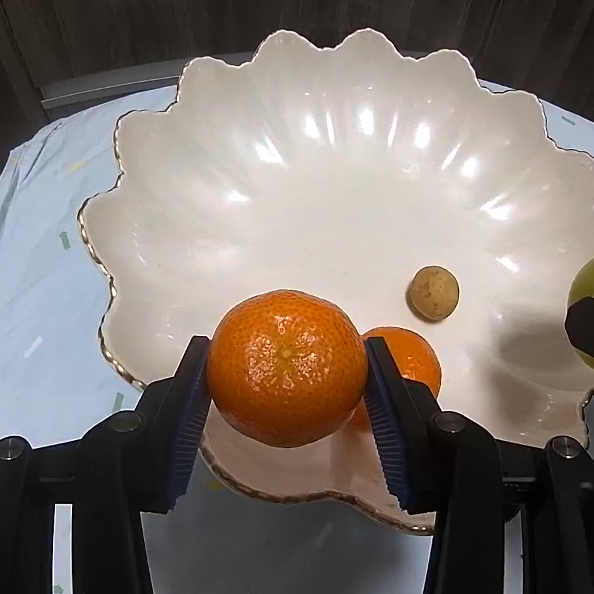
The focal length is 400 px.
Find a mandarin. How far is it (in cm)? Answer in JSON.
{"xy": [285, 355], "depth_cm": 9.6}
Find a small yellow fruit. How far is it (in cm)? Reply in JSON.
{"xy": [435, 288], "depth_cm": 19.1}
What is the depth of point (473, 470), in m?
0.060
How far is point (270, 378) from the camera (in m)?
0.094
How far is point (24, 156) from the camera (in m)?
0.265
